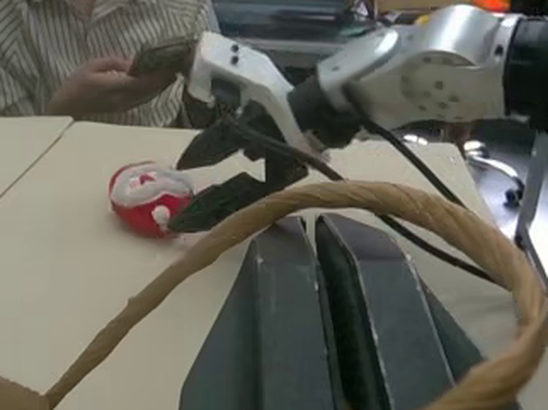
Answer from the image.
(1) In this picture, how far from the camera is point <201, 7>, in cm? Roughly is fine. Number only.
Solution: 96
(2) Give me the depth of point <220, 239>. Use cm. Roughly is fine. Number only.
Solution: 10
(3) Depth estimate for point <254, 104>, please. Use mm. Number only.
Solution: 434
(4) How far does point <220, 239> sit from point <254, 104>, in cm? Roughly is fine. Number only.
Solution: 34
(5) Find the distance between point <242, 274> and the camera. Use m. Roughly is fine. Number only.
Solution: 0.08
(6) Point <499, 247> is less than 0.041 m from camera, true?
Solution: no
